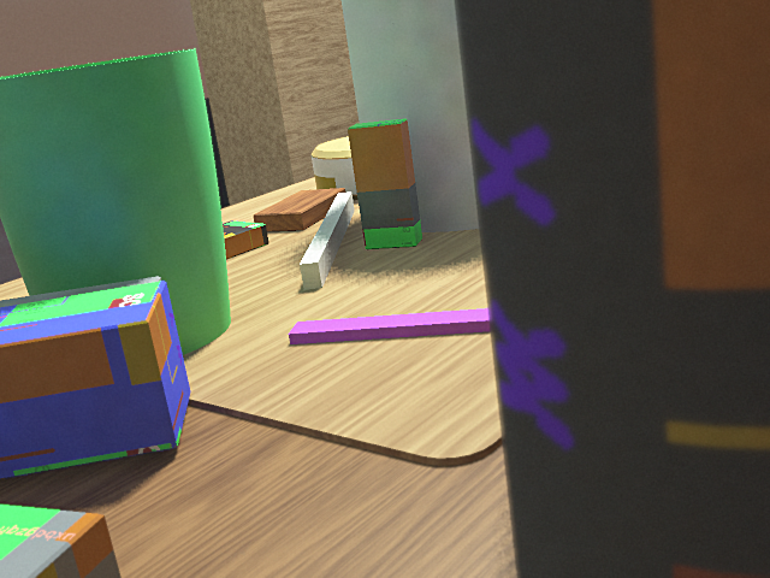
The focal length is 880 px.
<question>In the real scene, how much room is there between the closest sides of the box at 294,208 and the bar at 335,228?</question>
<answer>~0.005 m.</answer>
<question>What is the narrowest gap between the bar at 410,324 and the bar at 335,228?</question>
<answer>~0.059 m.</answer>
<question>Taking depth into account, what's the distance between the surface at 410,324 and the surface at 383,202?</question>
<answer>~0.137 m.</answer>
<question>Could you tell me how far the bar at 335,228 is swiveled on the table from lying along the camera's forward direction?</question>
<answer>~6 deg.</answer>
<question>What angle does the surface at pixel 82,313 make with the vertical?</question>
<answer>~90 deg.</answer>
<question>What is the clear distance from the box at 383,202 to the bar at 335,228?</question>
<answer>~0.016 m.</answer>
